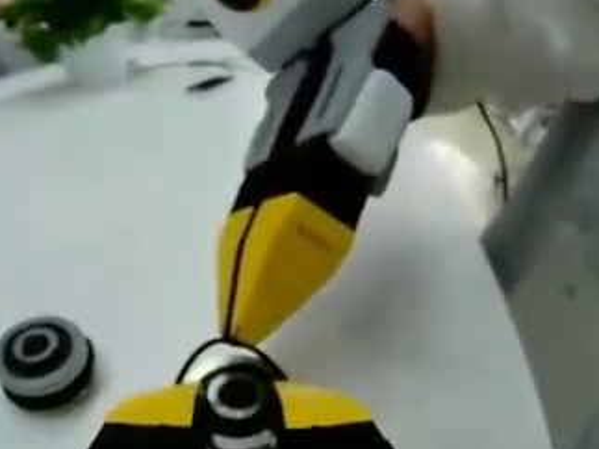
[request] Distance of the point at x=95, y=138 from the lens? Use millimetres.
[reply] About 395mm.
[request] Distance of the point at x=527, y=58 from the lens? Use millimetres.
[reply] About 177mm.
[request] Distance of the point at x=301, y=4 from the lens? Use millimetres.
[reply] About 140mm.
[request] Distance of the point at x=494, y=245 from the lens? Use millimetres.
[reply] About 263mm.
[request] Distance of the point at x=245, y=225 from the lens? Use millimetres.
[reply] About 139mm.
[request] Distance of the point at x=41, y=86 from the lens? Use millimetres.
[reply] About 732mm.
